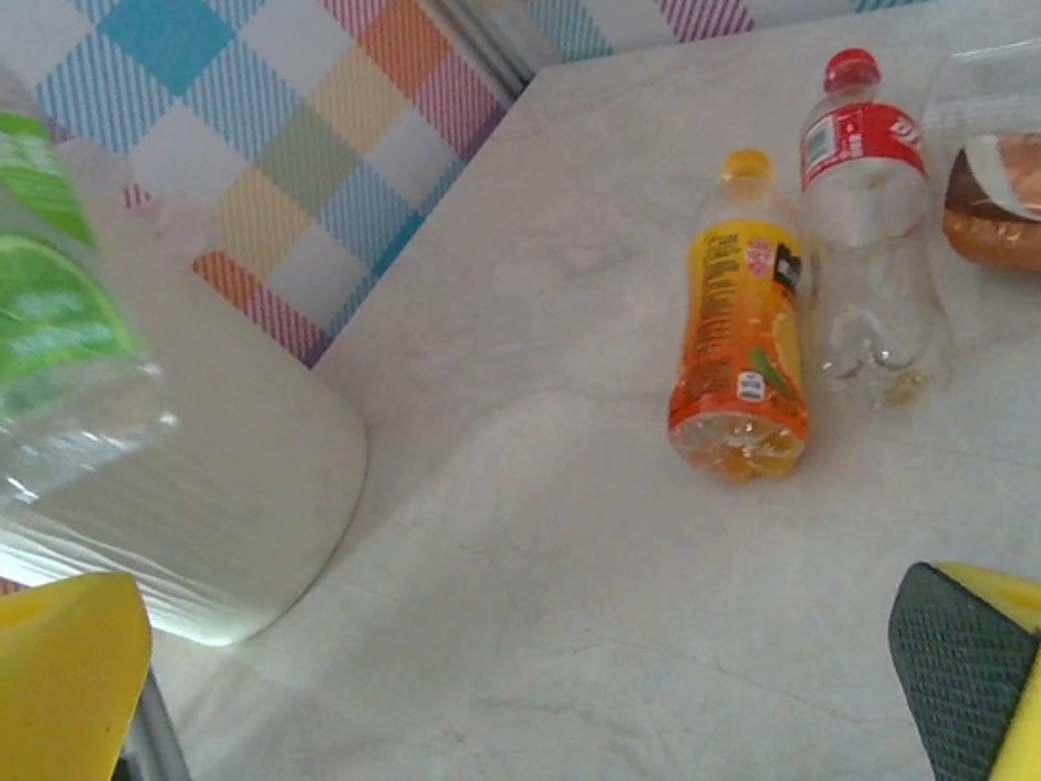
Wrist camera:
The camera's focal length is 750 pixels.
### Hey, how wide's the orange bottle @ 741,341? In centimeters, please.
Approximately 5.5 cm.

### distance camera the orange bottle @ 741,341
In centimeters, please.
It's roughly 35.5 cm from the lens.

